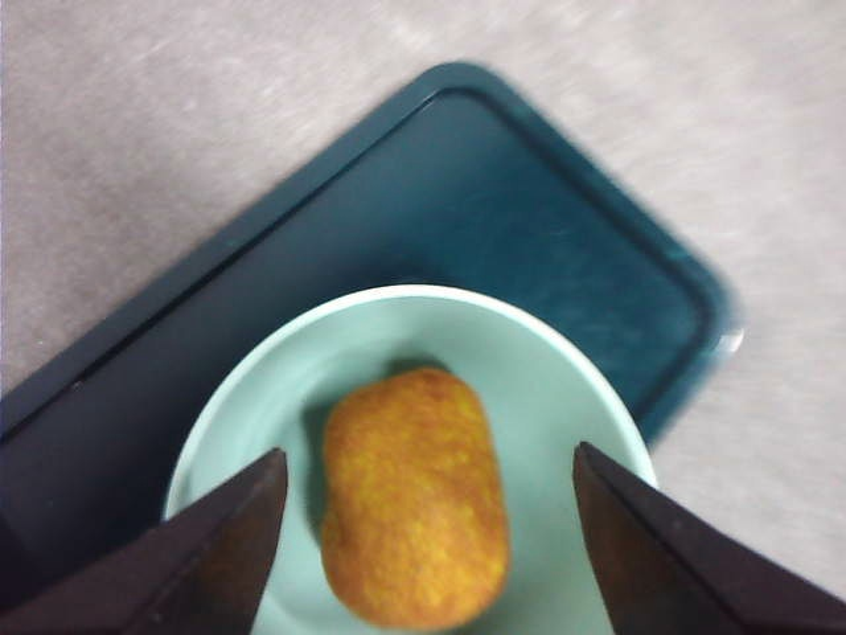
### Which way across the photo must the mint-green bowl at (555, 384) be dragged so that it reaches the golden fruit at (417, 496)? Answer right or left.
left

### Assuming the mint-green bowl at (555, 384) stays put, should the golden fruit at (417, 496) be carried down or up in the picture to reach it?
up

